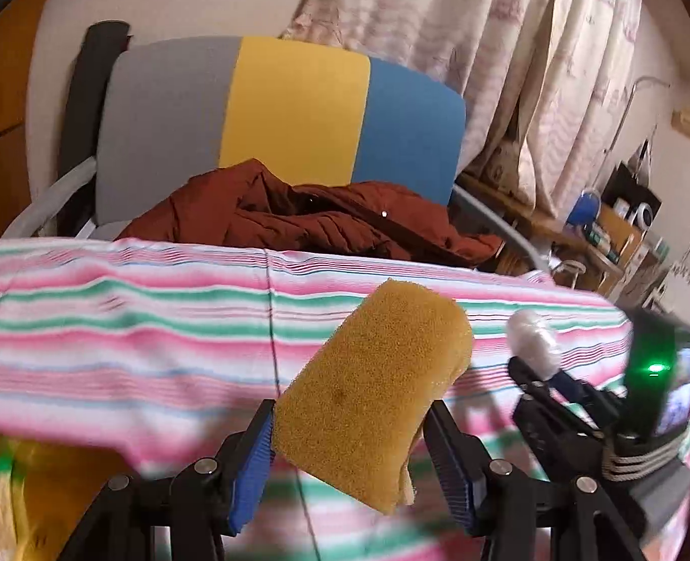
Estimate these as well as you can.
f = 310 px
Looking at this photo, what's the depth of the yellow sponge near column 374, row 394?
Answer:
Approximately 10.2 cm.
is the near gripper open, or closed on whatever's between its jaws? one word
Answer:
Closed
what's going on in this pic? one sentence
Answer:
A gripper with blue pads holds a yellow sponge over a striped tablecloth, with a second gripper at the right and a chair with a reddish-brown jacket on it behind the table.
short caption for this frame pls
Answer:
Gripper holding a yellow sponge
